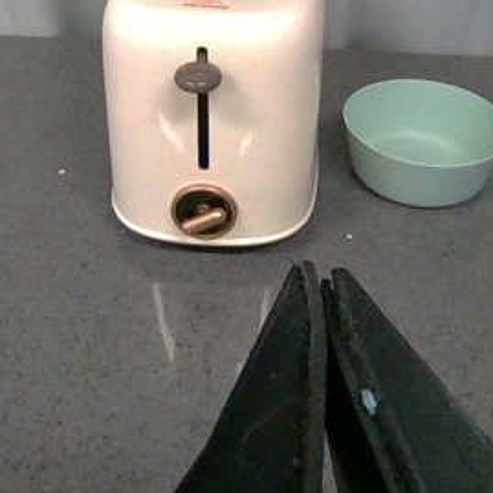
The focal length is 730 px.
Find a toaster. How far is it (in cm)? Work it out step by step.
Position in the image: (215, 65)
Edge pixels: (105, 78), (319, 78)
Size in pixels = 319 - 105 = 214 px
Actual size: about 12.1 cm
Distance from the camera = focal length * actual size / size in pixels = 730 * 12.1 / 214 = 41.3 cm
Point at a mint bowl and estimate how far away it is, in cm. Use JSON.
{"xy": [426, 142], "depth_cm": 58.2}
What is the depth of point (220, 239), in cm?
44.7
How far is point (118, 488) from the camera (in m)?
0.331
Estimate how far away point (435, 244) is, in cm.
48.4
